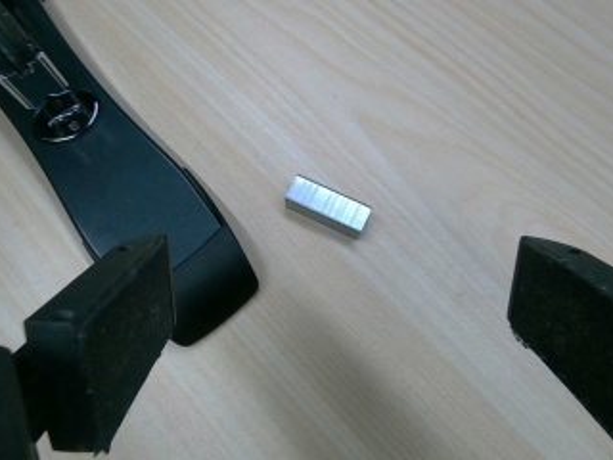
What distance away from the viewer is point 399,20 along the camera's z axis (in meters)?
0.214

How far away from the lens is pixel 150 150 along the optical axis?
17.2 cm

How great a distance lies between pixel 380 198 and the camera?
18.3 cm

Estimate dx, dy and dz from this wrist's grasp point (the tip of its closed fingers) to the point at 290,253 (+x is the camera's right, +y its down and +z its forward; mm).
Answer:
(-15, 4, 61)

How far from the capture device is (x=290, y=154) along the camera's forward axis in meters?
0.189

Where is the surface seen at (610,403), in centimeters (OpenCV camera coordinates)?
(5.1, 2.9, 6.9)

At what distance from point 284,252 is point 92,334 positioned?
0.113 m

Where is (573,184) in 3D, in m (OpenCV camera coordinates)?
(0.120, -0.020, 0.186)

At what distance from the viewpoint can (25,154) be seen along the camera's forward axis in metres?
0.186

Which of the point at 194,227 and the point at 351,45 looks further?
the point at 351,45

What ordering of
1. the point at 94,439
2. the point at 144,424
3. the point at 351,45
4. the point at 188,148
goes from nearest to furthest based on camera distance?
the point at 94,439 → the point at 144,424 → the point at 188,148 → the point at 351,45

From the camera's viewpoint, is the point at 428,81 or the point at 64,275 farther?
the point at 428,81

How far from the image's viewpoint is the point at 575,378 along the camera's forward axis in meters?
0.077

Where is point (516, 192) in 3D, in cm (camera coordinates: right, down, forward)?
(9.3, -1.7, 18.4)

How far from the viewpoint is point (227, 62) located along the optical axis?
8.03 inches

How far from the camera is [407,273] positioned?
0.565 ft

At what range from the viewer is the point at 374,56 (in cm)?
20.7

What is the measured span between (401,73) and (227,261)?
0.126 meters

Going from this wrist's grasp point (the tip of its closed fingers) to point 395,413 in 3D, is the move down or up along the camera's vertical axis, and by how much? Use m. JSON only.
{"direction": "down", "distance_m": 0.062}

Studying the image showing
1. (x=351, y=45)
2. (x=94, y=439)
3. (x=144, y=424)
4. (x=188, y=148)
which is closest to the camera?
(x=94, y=439)

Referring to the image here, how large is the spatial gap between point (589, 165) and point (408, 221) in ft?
0.294

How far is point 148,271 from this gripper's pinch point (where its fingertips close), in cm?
5.0

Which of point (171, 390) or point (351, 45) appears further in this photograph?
point (351, 45)

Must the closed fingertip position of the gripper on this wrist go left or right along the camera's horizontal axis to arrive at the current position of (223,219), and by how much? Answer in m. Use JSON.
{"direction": "left", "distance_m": 0.041}

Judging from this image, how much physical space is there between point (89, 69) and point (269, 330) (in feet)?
0.503

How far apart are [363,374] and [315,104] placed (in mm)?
122

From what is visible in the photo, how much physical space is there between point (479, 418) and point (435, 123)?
0.417 ft
